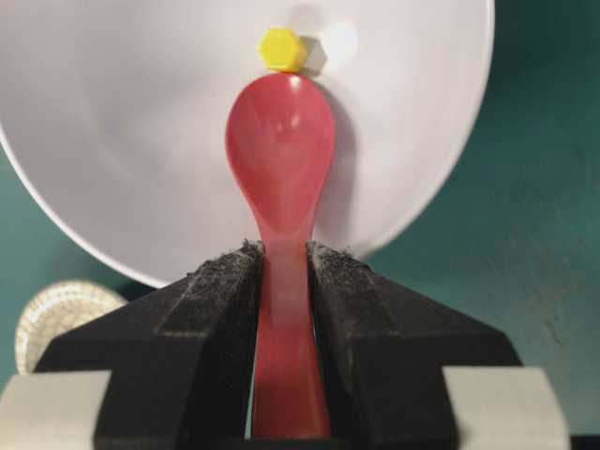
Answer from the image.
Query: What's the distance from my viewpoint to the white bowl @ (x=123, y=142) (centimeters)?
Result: 22.4 centimeters.
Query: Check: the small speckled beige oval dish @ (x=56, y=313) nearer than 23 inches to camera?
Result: Yes.
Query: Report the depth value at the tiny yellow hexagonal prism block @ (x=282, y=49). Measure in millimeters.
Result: 216 millimeters.
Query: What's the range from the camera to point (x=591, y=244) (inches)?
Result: 9.1 inches.
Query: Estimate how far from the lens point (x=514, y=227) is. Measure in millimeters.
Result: 236 millimeters.
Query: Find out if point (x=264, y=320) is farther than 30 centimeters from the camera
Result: No.
